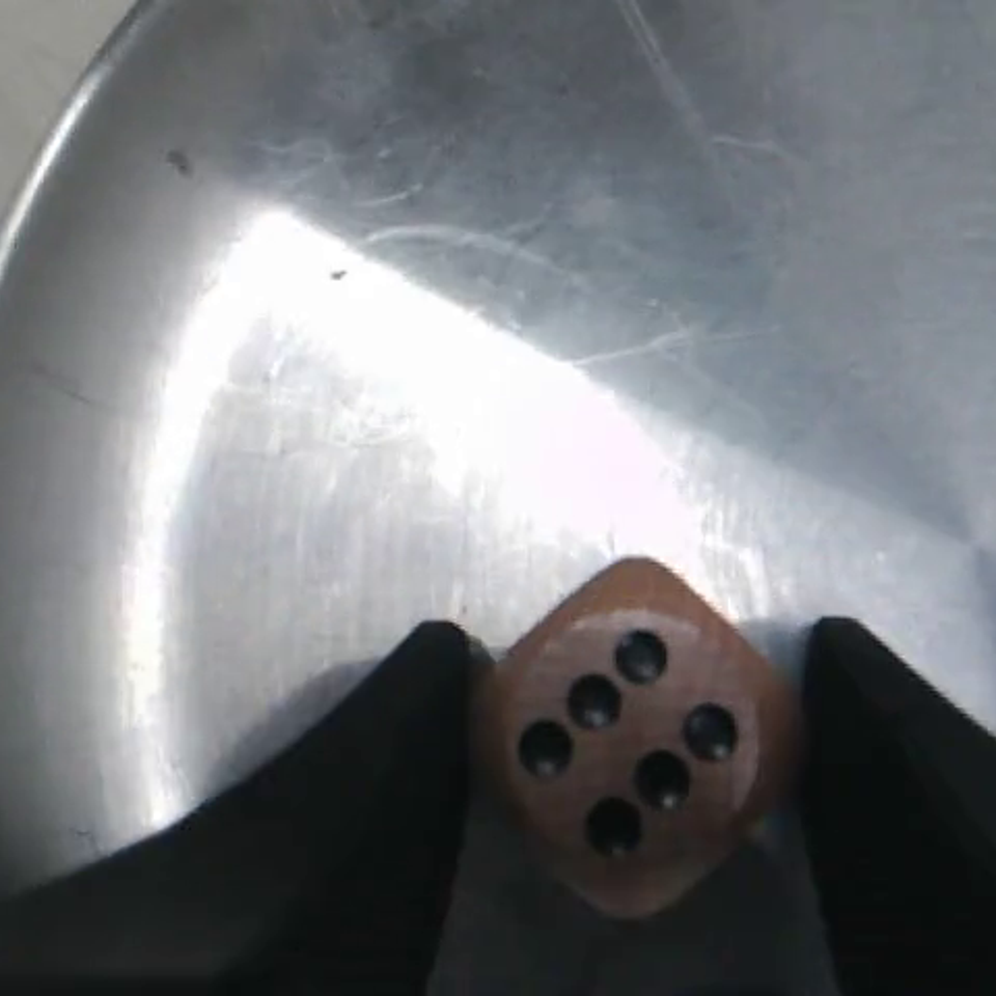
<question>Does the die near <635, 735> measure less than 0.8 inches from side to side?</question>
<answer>No.</answer>
